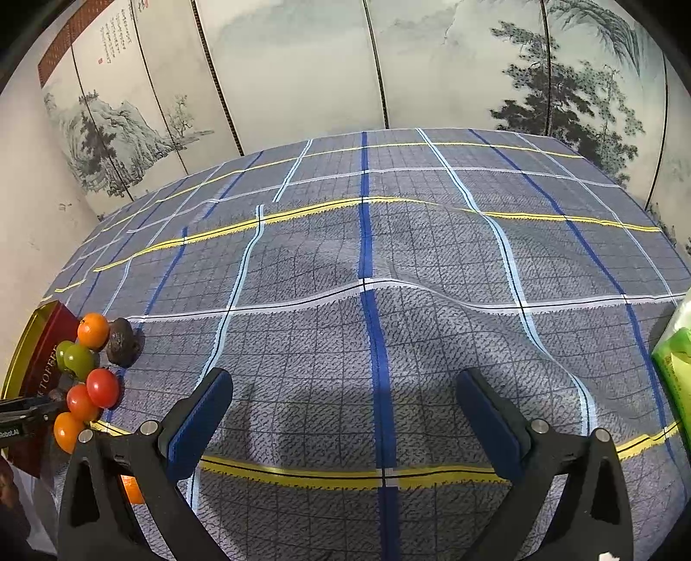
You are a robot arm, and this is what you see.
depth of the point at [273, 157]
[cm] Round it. Around 42 cm.
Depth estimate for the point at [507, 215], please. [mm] I'd say 199 mm.
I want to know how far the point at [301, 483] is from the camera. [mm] It's 97 mm away.
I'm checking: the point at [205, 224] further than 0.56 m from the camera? No
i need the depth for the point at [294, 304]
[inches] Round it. Close to 7 in.
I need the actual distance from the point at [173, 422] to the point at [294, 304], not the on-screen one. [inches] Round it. About 4 in apart.
